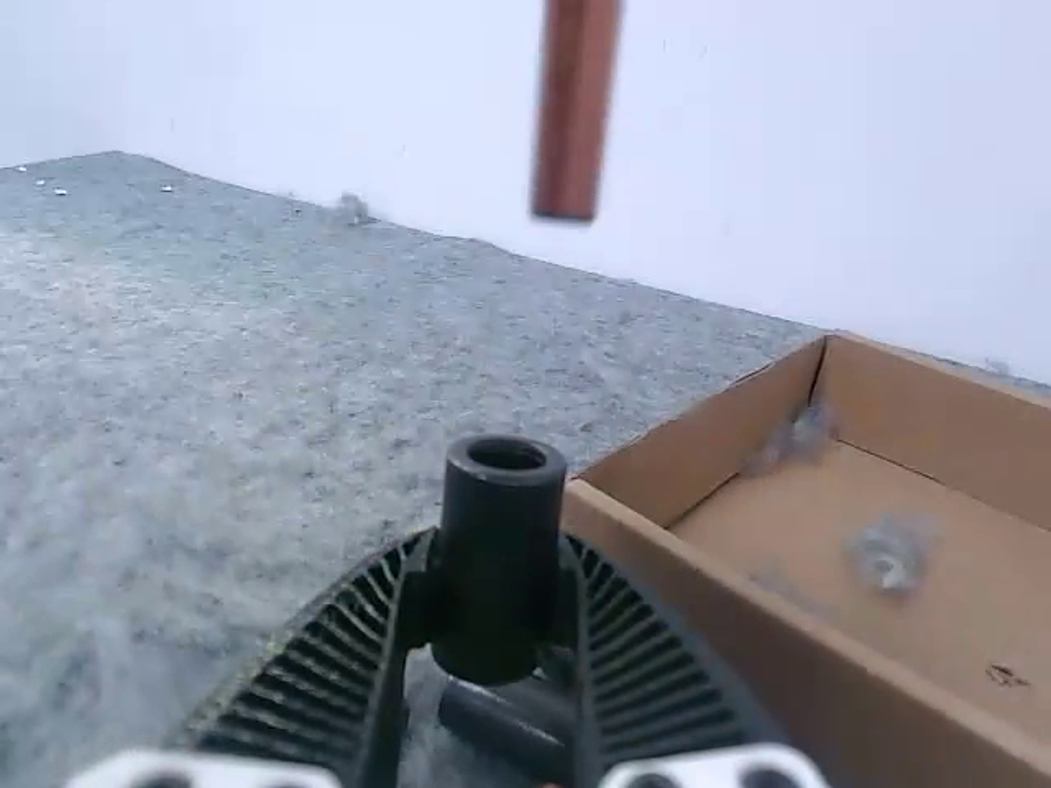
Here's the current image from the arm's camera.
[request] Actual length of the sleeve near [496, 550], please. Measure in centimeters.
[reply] approx. 3.8 centimeters
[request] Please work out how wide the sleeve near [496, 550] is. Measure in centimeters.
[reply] approx. 1.9 centimeters
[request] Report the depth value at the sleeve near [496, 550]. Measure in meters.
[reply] approx. 0.108 meters
